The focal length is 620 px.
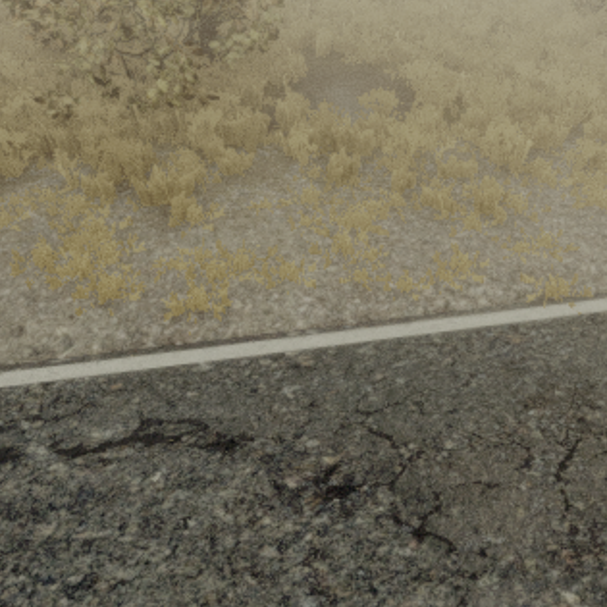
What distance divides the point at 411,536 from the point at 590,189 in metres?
4.96

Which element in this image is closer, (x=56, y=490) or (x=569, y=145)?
(x=56, y=490)

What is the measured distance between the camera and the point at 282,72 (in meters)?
9.30

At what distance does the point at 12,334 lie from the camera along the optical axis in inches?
229

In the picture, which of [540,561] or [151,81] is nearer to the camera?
[540,561]

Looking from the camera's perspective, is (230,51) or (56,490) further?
(230,51)

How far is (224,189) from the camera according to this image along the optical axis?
7337 millimetres

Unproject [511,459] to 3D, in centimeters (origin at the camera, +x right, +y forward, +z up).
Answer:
(149, 432, -110)

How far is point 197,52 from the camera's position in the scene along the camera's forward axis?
7.70 meters

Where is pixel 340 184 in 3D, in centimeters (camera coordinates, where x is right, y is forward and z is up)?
(46, 723, 144)

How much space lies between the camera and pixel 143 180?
740 cm

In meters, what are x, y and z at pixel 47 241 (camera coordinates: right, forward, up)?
(-2.61, 6.78, 0.68)

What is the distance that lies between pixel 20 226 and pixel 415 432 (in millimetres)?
4868

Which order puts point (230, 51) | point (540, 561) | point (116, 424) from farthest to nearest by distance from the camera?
point (230, 51), point (116, 424), point (540, 561)

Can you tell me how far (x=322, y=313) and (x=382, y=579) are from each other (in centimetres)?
249

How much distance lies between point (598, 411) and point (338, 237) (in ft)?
10.3

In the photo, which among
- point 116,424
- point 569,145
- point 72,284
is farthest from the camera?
point 569,145

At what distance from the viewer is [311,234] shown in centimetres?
666

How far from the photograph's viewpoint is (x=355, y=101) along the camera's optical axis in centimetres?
934

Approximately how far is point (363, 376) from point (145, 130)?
17.3 feet

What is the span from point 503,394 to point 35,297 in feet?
14.3

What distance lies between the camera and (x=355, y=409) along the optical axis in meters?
4.76

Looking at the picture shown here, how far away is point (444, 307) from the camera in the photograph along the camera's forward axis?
5.69m
